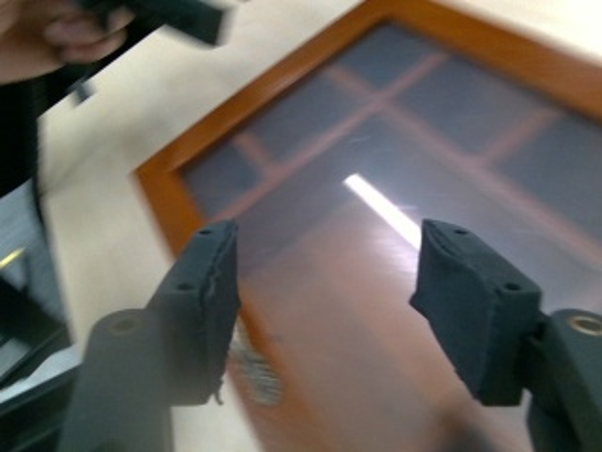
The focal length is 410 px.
pixel column 15, row 228 camera range: 1.68 m
further back: pixel column 433, row 302 or pixel column 21, row 232: pixel column 21, row 232
additional distance pixel column 337, row 247 beyond pixel column 179, row 347: 0.15 m
estimated depth of pixel column 187, row 193: 0.28 m
pixel column 187, row 193 → pixel column 179, row 347 length: 0.22 m
range to pixel column 356, row 402: 0.18 m
